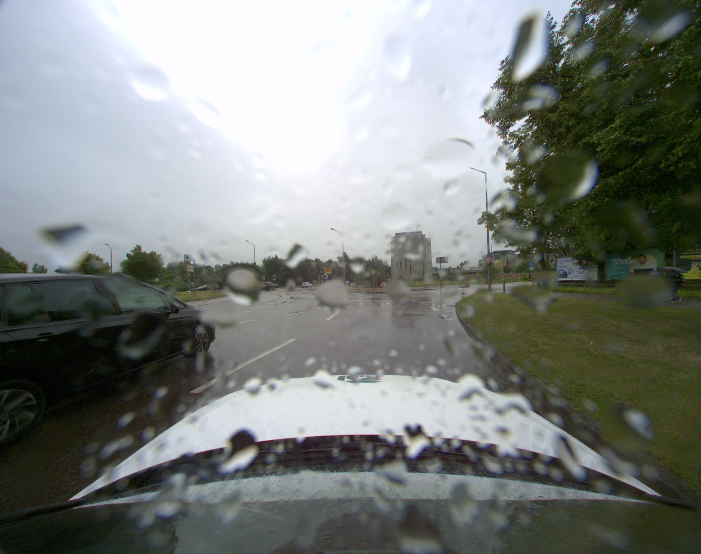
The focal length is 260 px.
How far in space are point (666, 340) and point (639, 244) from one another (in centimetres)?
499

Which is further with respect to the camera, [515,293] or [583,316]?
[515,293]

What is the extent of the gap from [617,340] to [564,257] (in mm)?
28503

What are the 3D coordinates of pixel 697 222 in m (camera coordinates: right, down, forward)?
(8.52, -1.29, 6.53)

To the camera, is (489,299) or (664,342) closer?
(664,342)

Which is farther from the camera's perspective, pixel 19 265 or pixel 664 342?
pixel 19 265

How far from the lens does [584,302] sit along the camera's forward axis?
540 inches

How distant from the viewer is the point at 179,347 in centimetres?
453

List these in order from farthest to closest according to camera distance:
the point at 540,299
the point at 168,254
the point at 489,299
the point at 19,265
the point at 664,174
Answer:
1. the point at 19,265
2. the point at 168,254
3. the point at 489,299
4. the point at 540,299
5. the point at 664,174

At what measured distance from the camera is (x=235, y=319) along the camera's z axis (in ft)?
30.6

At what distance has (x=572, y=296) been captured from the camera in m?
17.5

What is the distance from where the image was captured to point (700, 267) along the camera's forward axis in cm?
1992

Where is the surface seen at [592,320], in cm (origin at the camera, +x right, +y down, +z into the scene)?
(765, 143, 848)

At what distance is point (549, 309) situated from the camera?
11.5m

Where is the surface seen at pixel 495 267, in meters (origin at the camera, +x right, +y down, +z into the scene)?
(35.74, -2.09, 67.03)

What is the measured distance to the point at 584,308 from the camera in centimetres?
1141

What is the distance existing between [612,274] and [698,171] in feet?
89.9

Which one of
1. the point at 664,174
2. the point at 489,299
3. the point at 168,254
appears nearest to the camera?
the point at 664,174

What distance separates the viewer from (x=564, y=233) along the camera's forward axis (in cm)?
1351

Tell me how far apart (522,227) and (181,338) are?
47.5 ft

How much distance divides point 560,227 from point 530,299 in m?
4.72

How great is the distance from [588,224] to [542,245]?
5.41 meters

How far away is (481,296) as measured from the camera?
18.7 meters
